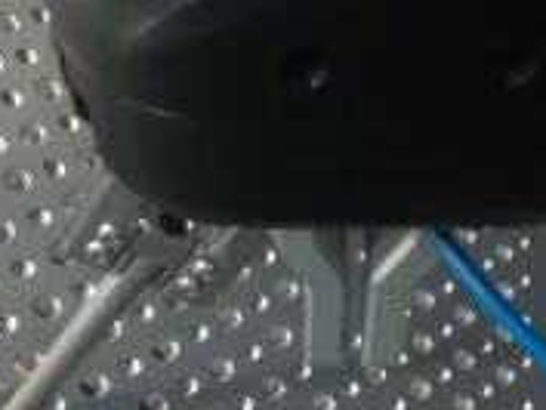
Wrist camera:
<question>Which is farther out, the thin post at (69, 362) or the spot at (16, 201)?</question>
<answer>The spot at (16, 201) is farther.</answer>
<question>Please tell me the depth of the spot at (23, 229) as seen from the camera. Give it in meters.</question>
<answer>Maybe 0.298 m.</answer>
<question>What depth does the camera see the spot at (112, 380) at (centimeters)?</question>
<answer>It's about 28.6 cm away.</answer>
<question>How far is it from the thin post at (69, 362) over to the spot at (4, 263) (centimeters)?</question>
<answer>Somewhere around 8.0 cm.</answer>
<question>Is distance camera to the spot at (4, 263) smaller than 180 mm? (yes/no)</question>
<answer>No</answer>
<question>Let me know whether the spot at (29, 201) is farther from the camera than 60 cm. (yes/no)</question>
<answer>No</answer>
